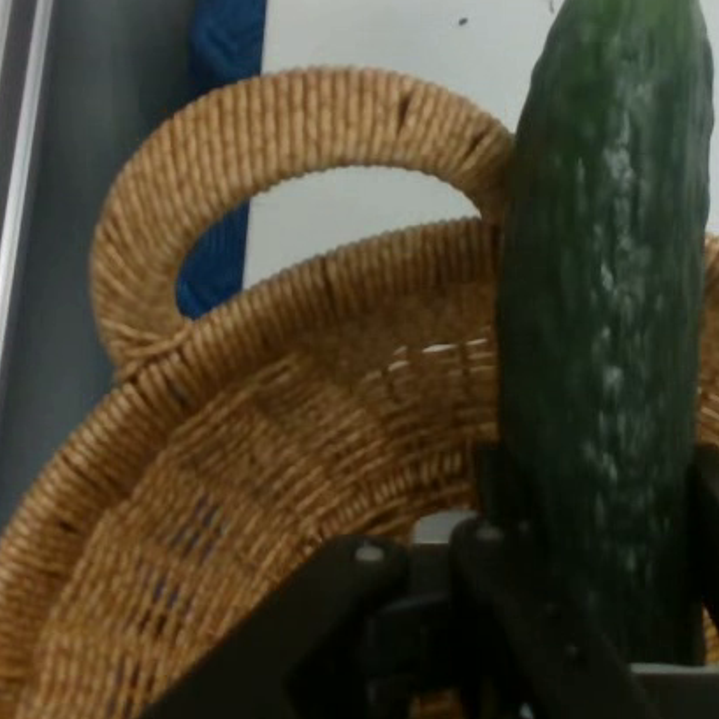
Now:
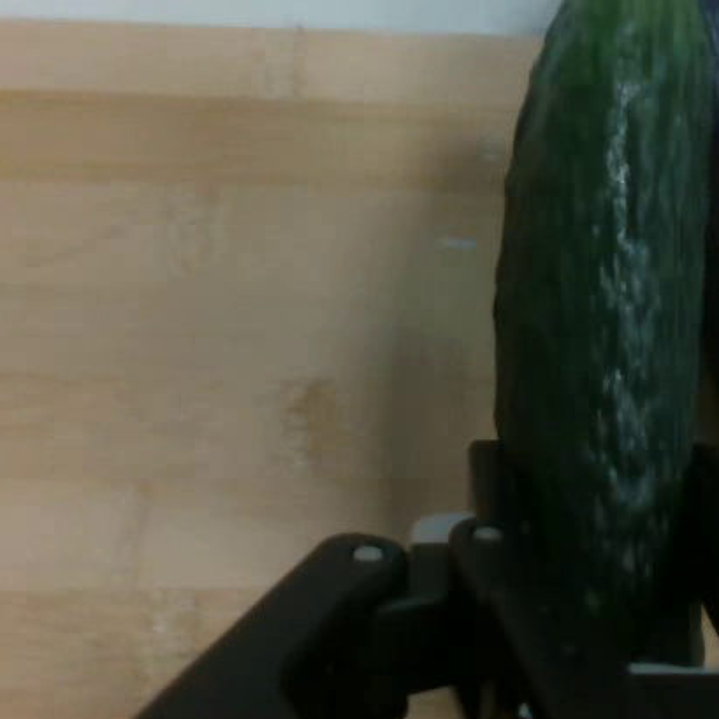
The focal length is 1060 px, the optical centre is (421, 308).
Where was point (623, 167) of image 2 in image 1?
moved
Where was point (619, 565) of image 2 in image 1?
moved
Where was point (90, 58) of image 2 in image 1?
out of view
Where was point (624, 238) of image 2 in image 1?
moved
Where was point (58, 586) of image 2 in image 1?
out of view
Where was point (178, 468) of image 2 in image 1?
out of view
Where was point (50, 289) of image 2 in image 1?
out of view
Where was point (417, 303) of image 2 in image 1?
out of view
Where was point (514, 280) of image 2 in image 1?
moved
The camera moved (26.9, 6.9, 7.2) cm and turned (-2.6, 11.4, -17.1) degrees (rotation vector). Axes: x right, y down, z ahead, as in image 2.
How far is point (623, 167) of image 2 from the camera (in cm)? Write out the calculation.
Same point in image 1: it moved, so can't triangulate
Estimated depth ≈ 16.0 cm
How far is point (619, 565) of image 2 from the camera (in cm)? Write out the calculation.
Same point in image 1: it moved, so can't triangulate
Estimated depth ≈ 15.4 cm
